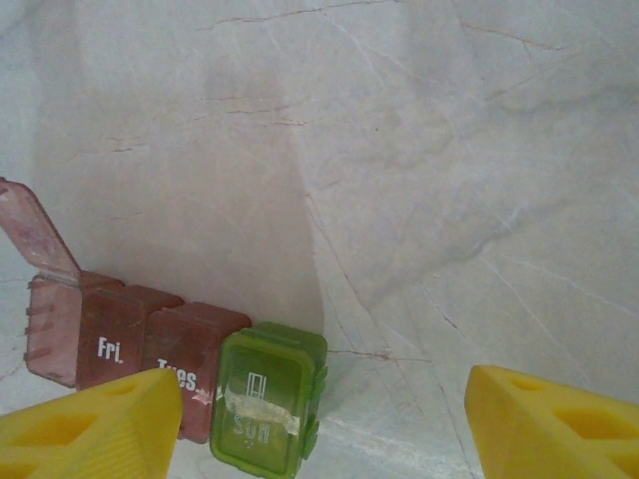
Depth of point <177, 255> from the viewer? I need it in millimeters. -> It's about 149 millimeters away.
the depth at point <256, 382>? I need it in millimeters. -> Close to 112 millimeters.
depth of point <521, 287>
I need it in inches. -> Somewhere near 4.4 inches.
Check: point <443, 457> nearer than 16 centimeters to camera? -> yes
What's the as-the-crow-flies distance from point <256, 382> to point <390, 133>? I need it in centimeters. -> Roughly 8.5 centimeters.
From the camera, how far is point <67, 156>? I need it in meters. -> Depth: 0.164 meters.
